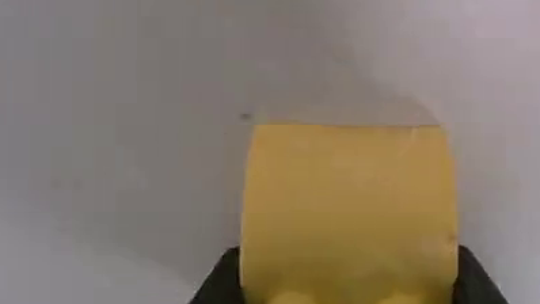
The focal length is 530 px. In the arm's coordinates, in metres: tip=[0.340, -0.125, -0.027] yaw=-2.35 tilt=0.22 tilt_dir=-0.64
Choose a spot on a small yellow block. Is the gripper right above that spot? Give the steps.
Small yellow block: at (349, 190)
Spot straight below the gripper: (346, 278)
Offset right in the picture ≈ 0.001 m
Offset up in the picture ≈ 0.023 m
Picture right, in the arm's axes = (cos(yaw), sin(yaw)) = (cos(-2.35), sin(-2.35)) = (-0.703, -0.711)
Picture up, in the arm's axes = (-sin(yaw), cos(yaw)) = (0.711, -0.703)
Move = offset right × picture right + offset up × picture up = 0.001 × (-0.703, -0.711) + 0.023 × (0.711, -0.703) = (0.016, -0.017) m
New position = tip + move = (0.340, -0.125) + (0.016, -0.017) = (0.356, -0.142) m
Length of the move = √(0.016² + (-0.017)²) = 0.023 m
Lined up (within 0.02 m)? 0.023 ≥ 0.02, so no
